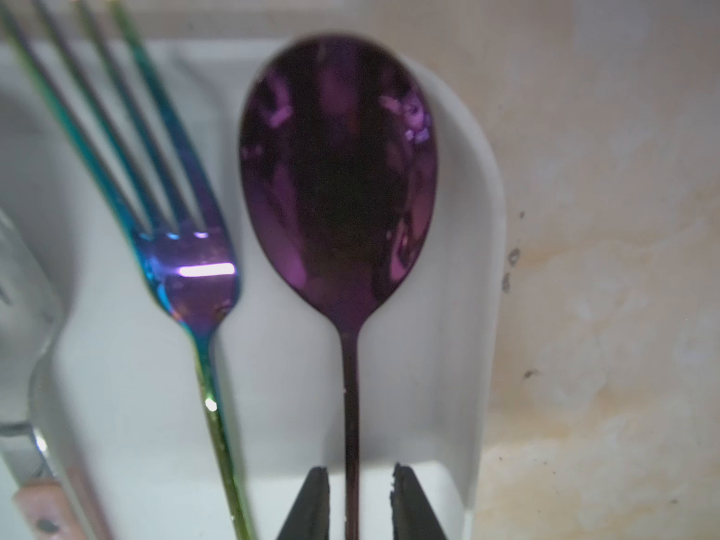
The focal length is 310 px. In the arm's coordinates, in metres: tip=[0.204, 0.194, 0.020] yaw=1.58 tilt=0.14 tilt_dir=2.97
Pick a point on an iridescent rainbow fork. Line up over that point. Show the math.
Iridescent rainbow fork: pixel (188, 269)
Going straight down, the gripper lands at: (382, 452)
Offset right in the image: about -0.048 m
Offset up in the image: about 0.057 m
Image right, in the arm's axes = (cos(yaw), sin(yaw)) = (cos(1.58), sin(1.58)) = (-0.009, 1.000)
Image up, in the arm's axes = (-sin(yaw), cos(yaw)) = (-1.000, -0.009)
Move = offset right * image right + offset up * image up = -0.048 * (-0.009, 1.000) + 0.057 * (-1.000, -0.009) = (-0.057, -0.049) m
Target = tip + move = (0.204, 0.194) + (-0.057, -0.049) = (0.147, 0.145) m
Length of the move = sqrt((-0.057)^2 + (-0.049)^2) = 0.075 m
Lined up to begin with (within 0.02 m)? 0.075 >= 0.02, so no
